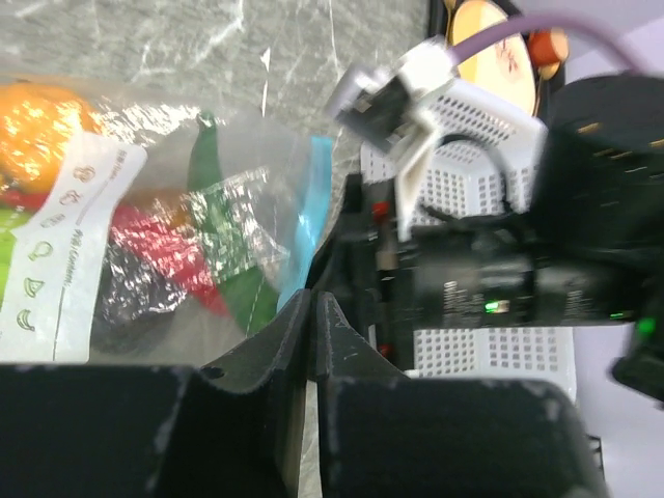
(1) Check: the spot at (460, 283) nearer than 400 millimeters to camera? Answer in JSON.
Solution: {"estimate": true}
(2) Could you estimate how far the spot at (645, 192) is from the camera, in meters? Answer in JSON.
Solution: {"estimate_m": 0.139}
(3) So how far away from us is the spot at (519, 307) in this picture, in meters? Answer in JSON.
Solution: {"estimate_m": 0.193}
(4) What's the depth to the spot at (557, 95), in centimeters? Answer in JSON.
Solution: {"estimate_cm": 15.5}
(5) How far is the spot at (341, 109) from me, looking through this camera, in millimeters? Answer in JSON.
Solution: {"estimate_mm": 165}
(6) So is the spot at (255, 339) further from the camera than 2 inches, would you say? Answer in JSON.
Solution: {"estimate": true}
